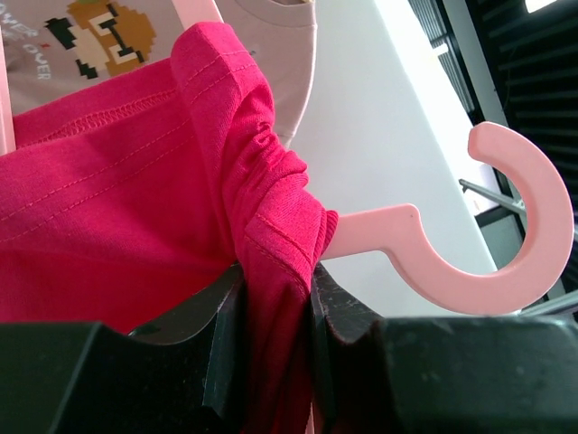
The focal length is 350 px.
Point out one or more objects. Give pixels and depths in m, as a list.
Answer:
- bunched collar (272, 235): 0.109 m
- hook (544, 227): 0.134 m

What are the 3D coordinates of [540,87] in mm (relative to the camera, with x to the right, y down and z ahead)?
(1875, -1015, 2632)

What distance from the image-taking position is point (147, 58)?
0.44m

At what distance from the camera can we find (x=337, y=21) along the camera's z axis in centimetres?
53.8

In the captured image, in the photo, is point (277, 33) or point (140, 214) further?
point (277, 33)

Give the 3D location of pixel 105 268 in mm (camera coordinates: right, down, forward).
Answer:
(-77, 19, 145)

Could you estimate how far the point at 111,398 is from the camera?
3.9 cm

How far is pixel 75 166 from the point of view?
0.14 meters

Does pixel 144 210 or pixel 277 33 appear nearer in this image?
pixel 144 210

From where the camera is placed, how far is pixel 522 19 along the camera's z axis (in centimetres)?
251.9

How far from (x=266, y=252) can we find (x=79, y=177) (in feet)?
0.30

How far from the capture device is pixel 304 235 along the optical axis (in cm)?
11.3

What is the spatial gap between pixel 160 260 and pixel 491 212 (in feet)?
13.12

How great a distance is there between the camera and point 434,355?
0.105 ft

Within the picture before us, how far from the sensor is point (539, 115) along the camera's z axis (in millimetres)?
2771

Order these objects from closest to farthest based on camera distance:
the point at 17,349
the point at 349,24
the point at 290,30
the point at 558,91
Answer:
1. the point at 17,349
2. the point at 290,30
3. the point at 349,24
4. the point at 558,91

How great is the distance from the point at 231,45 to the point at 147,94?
0.05 metres

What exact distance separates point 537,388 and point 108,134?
6.37 inches
